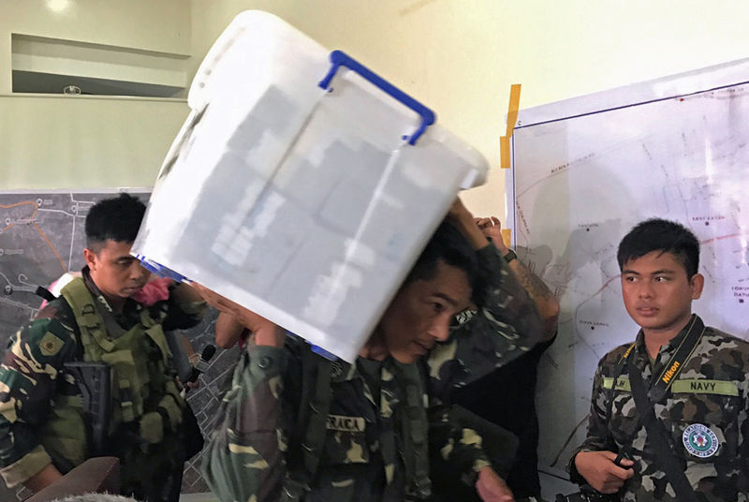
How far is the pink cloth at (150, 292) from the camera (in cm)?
154.4
